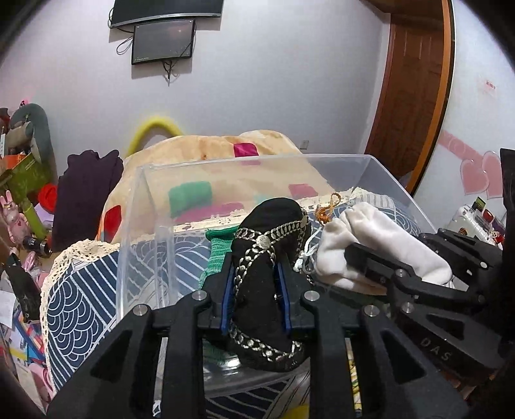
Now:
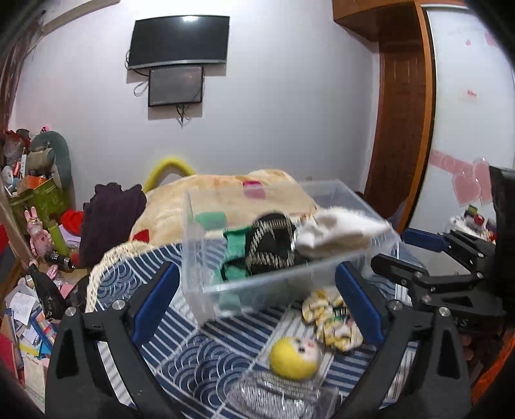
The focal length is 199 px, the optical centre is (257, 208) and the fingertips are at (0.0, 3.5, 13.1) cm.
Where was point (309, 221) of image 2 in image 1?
[339, 226]
